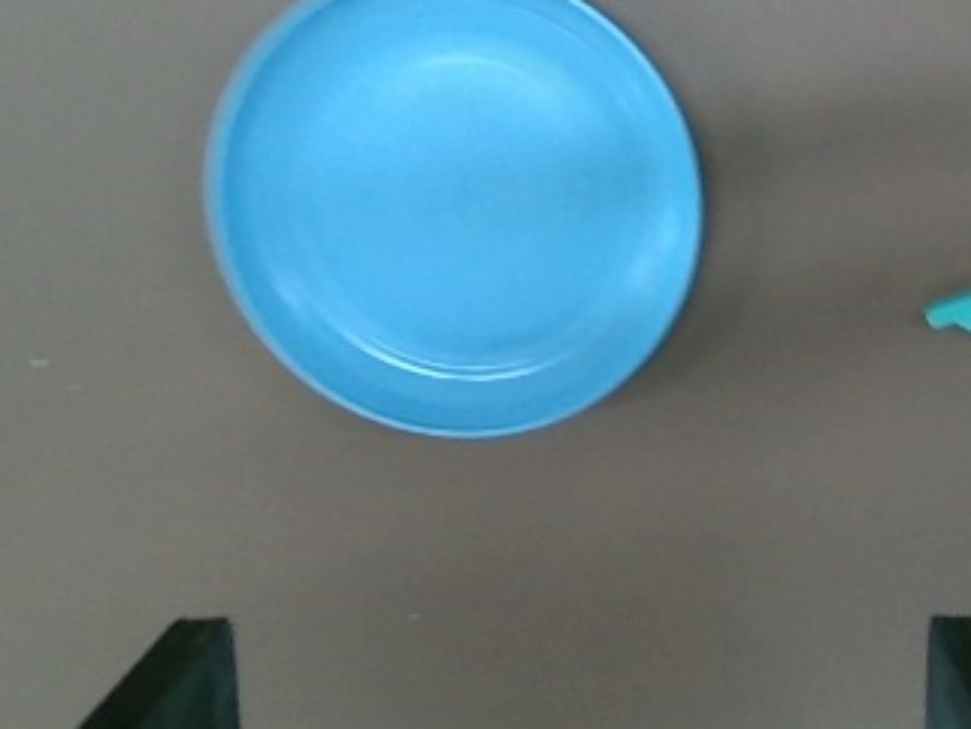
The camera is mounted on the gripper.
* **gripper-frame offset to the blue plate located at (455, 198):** Left 7.6 centimetres, then up 3.5 centimetres, then forward 33.1 centimetres
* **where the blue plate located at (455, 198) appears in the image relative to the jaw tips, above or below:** Above
